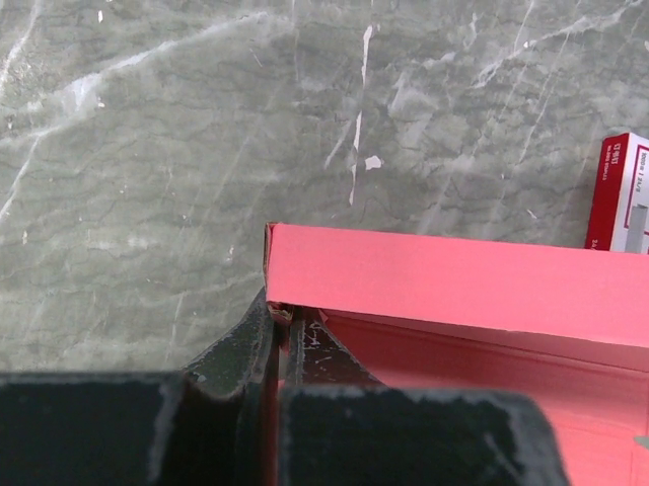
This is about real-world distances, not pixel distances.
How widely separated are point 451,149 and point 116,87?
0.486ft

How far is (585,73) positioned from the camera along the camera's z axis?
23.3 cm

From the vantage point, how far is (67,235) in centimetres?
16.1

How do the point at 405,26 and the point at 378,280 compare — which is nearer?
the point at 378,280

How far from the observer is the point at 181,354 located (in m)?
0.171

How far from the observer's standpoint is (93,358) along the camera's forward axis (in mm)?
162

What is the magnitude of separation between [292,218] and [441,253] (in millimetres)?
89

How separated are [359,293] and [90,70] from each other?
0.141 m

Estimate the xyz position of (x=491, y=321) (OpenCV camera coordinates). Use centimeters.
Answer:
(3.7, 1.8, 9.9)

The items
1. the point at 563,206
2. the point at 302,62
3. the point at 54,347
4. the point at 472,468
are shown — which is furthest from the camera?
the point at 563,206

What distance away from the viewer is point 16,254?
15.6 centimetres

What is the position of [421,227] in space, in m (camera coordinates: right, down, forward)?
(0.044, -0.007, 0.202)

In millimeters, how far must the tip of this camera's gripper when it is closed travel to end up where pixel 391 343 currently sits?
54

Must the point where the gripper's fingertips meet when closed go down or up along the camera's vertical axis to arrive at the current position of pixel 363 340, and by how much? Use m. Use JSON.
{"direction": "down", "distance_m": 0.021}

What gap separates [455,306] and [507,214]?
13.2 centimetres

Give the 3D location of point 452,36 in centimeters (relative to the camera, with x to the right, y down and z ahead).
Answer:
(6.1, -9.9, 21.2)

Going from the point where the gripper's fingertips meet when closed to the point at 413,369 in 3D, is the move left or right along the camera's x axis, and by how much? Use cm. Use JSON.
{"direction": "right", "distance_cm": 4.7}

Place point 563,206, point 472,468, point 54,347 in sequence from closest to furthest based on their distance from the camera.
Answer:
point 472,468 < point 54,347 < point 563,206

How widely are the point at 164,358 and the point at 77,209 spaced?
67mm

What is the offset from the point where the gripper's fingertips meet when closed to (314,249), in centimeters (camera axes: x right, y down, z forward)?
(0.9, -1.7, -3.9)

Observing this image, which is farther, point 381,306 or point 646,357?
point 646,357

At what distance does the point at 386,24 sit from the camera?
0.663ft

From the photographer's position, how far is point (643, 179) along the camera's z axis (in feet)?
0.722

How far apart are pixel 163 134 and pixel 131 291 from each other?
63 millimetres

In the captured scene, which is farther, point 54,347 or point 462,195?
point 462,195

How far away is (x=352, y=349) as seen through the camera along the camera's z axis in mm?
177

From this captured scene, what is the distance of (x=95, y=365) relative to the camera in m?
0.162
